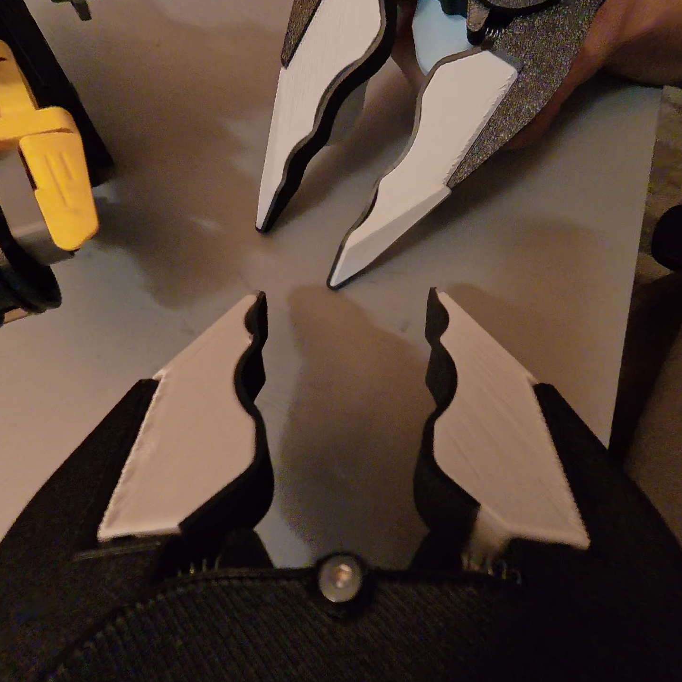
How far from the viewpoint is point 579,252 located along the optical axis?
19.9 cm

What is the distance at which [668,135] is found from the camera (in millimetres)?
1294

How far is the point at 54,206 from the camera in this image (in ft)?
0.33

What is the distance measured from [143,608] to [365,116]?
0.775 feet

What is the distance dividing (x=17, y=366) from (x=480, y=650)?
0.18m

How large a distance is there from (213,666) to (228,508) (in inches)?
0.94

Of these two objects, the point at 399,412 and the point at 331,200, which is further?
the point at 331,200

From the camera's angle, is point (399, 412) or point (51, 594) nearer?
point (51, 594)

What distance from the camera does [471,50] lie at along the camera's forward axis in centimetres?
12.7

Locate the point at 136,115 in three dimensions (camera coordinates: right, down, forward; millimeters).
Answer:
(-107, -119, 201)

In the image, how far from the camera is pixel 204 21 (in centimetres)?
23.0

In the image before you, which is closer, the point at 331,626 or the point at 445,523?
the point at 331,626

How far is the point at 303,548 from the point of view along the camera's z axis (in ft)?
0.47

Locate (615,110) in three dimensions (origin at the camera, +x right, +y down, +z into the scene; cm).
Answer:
(17.5, -14.7, 23.9)

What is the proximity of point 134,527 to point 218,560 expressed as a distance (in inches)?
0.61

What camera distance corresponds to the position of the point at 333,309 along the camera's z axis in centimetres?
17.5

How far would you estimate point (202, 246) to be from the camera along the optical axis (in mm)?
180

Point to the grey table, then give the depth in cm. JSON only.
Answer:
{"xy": [197, 43], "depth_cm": 22.3}
